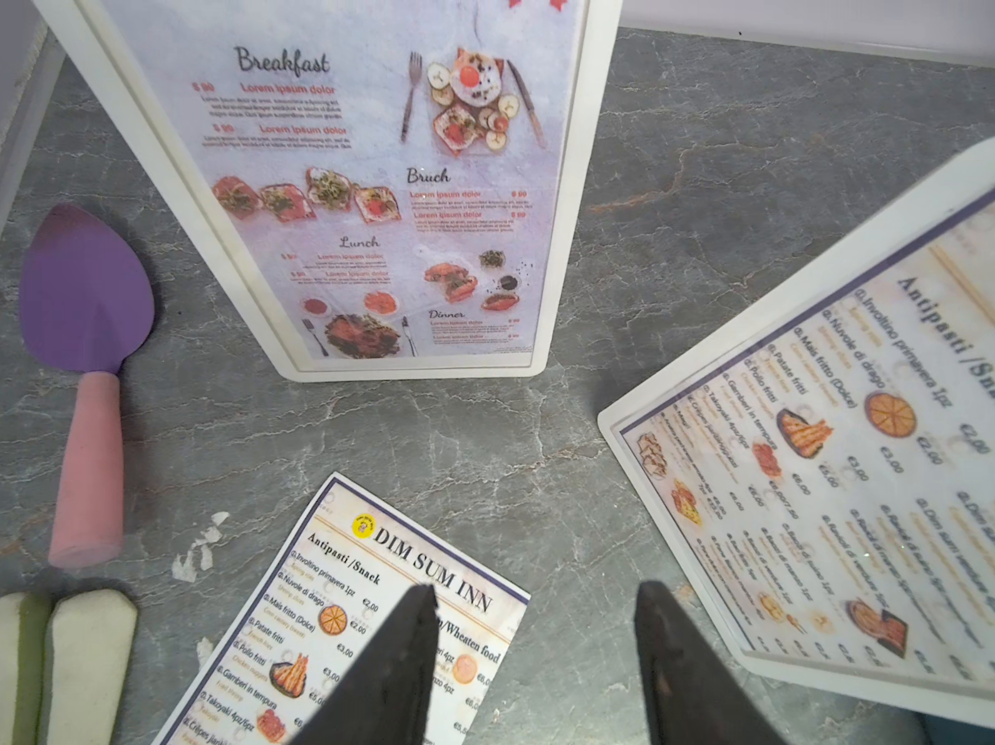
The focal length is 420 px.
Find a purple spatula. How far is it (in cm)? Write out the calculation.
Position in the image: (86, 308)
Endpoints: (73, 206), (116, 555)
Size in the image = sqrt((116 - 73)^2 + (555 - 206)^2) = 352 px
Physical size: about 21.1 cm
Distance = focal length * physical size / size in the image = 420 * 21.1 / 352 = 25.2 cm
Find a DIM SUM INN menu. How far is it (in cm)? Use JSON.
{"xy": [357, 553], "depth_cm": 24.9}
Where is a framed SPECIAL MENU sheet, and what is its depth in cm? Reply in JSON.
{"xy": [362, 144], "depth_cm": 15.7}
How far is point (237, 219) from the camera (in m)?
0.176
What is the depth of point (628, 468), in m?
0.275
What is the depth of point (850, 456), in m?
0.162
